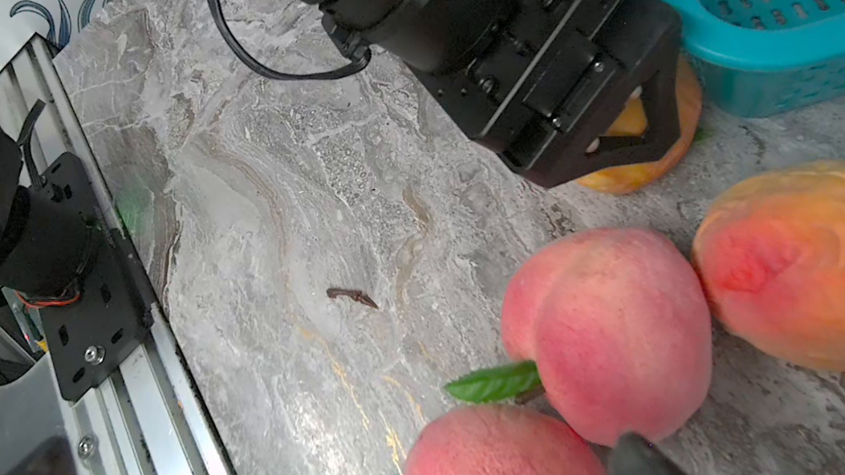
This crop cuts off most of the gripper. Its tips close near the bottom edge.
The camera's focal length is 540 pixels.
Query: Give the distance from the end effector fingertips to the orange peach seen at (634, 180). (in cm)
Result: 21.4 centimeters
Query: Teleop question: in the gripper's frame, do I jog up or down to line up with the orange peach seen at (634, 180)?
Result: down
